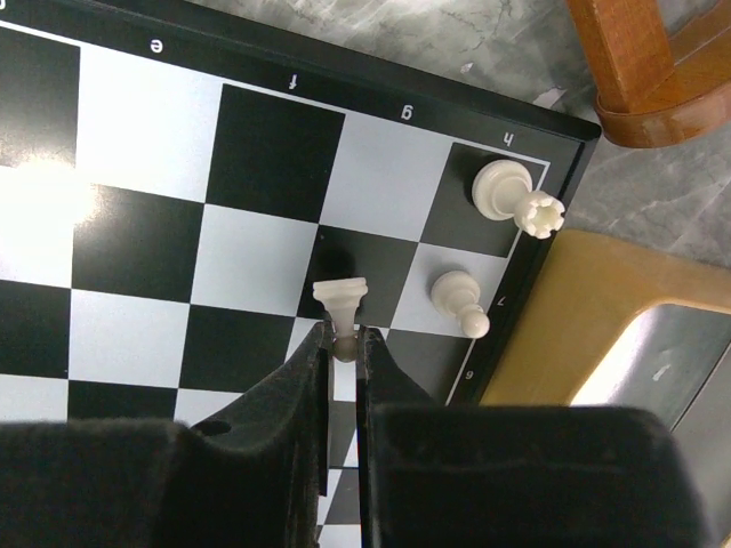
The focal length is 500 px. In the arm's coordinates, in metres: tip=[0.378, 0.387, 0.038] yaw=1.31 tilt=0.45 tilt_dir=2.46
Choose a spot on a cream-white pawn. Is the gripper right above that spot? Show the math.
Cream-white pawn: pixel (340, 304)
Where the gripper would land: (344, 316)
Error right in the image ≈ -0.003 m
Error up in the image ≈ 0.012 m
Image right, in the arm's axes = (cos(yaw), sin(yaw)) = (cos(1.31), sin(1.31)) = (0.258, 0.966)
Image up, in the arm's axes = (-sin(yaw), cos(yaw)) = (-0.966, 0.258)
Move = error right × image right + error up × image up = -0.003 × (0.258, 0.966) + 0.012 × (-0.966, 0.258) = (-0.012, 0.000) m
Target = tip + move = (0.378, 0.387) + (-0.012, 0.000) = (0.366, 0.387) m
Length of the move = √((-0.012)² + 0.000²) = 0.012 m
Lined up (within 0.02 m)? 0.012 < 0.02, so yes
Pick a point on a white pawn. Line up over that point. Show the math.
White pawn: pixel (456, 300)
Where the gripper would land: (344, 316)
Error right in the image ≈ 0.033 m
Error up in the image ≈ 0.008 m
Image right, in the arm's axes = (cos(yaw), sin(yaw)) = (cos(1.31), sin(1.31)) = (0.258, 0.966)
Image up, in the arm's axes = (-sin(yaw), cos(yaw)) = (-0.966, 0.258)
Move = error right × image right + error up × image up = 0.033 × (0.258, 0.966) + 0.008 × (-0.966, 0.258) = (0.001, 0.034) m
Target = tip + move = (0.378, 0.387) + (0.001, 0.034) = (0.379, 0.421) m
Length of the move = √(0.001² + 0.034²) = 0.034 m
Already lined up (within 0.02 m)? 0.034 ≥ 0.02, so no
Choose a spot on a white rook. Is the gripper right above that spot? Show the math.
White rook: pixel (515, 196)
Where the gripper would land: (344, 316)
Error right in the image ≈ 0.047 m
Error up in the image ≈ 0.041 m
Image right, in the arm's axes = (cos(yaw), sin(yaw)) = (cos(1.31), sin(1.31)) = (0.258, 0.966)
Image up, in the arm's axes = (-sin(yaw), cos(yaw)) = (-0.966, 0.258)
Move = error right × image right + error up × image up = 0.047 × (0.258, 0.966) + 0.041 × (-0.966, 0.258) = (-0.027, 0.056) m
Target = tip + move = (0.378, 0.387) + (-0.027, 0.056) = (0.351, 0.443) m
Length of the move = √((-0.027)² + 0.056²) = 0.062 m
Lined up (within 0.02 m)? 0.062 ≥ 0.02, so no
